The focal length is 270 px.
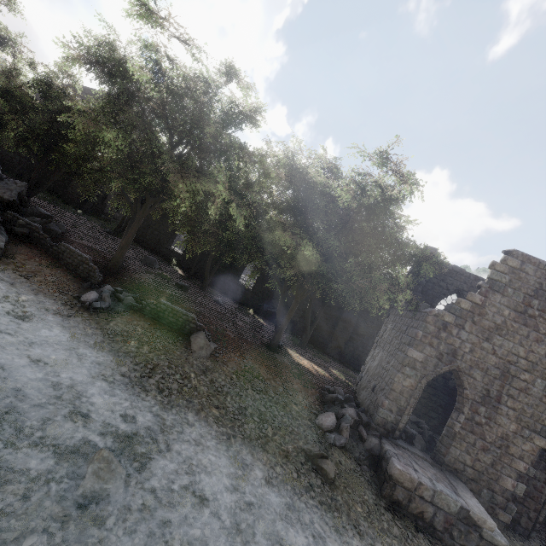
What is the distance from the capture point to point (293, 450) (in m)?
9.55

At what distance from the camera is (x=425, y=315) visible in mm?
12172

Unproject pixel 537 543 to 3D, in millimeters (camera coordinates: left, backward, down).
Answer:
(-11244, -11625, 11498)

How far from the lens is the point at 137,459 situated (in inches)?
266

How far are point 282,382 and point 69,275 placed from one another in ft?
36.1

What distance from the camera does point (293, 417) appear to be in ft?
36.4

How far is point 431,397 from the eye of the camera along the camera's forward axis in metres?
16.7

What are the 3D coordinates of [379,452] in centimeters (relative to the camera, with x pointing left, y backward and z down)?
(-428, -1101, 724)

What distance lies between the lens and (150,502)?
605cm

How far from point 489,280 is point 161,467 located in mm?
13881

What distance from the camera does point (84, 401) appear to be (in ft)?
24.4

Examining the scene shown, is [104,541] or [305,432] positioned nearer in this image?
[104,541]

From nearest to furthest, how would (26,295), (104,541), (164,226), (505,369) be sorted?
1. (104,541)
2. (26,295)
3. (505,369)
4. (164,226)

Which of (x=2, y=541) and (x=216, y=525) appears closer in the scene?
(x=2, y=541)

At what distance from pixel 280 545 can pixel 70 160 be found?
778 inches

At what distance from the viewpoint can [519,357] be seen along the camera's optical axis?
37.2 feet

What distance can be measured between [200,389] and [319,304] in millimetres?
17918

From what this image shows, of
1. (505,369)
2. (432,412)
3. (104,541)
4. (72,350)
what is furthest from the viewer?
(432,412)

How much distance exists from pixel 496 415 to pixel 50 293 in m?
18.8

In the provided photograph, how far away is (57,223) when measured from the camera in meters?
15.7

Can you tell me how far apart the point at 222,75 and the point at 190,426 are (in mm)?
14055

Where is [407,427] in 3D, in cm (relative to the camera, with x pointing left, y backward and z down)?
(-616, -1252, 710)

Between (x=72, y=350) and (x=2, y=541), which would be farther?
(x=72, y=350)
